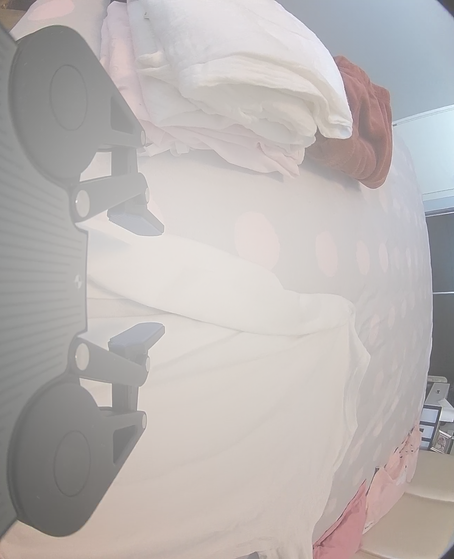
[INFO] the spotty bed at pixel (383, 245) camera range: 23.0 inches
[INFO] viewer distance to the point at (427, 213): 69.0 inches
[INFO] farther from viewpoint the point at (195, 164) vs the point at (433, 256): the point at (433, 256)
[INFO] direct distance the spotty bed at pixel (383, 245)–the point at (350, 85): 17.1 inches
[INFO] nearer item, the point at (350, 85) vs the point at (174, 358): the point at (174, 358)
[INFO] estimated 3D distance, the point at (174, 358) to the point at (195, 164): 8.0 inches
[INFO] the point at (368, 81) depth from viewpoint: 12.2 inches
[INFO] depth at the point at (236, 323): 11.2 inches
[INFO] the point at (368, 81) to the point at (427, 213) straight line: 86.0 inches
